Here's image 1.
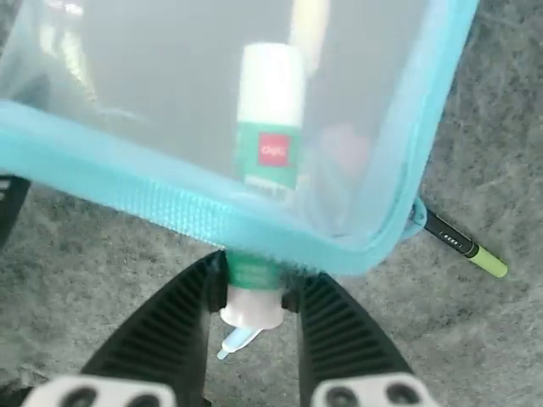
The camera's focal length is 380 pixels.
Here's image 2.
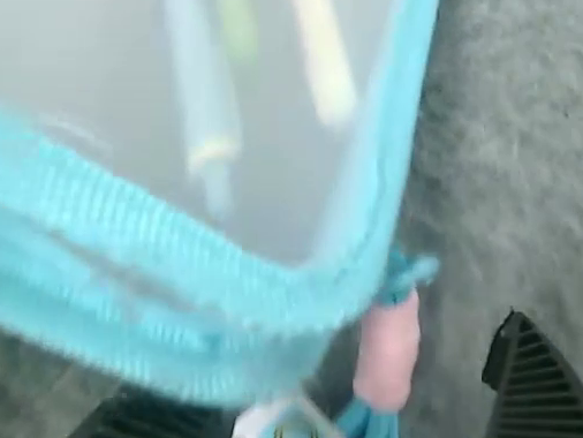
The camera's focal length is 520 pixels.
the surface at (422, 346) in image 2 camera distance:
164 millimetres
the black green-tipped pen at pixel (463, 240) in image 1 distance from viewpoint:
223 millimetres
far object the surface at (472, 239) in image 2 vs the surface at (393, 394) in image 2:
the surface at (472, 239) in image 2
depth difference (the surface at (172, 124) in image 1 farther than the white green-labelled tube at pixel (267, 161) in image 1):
96 millimetres
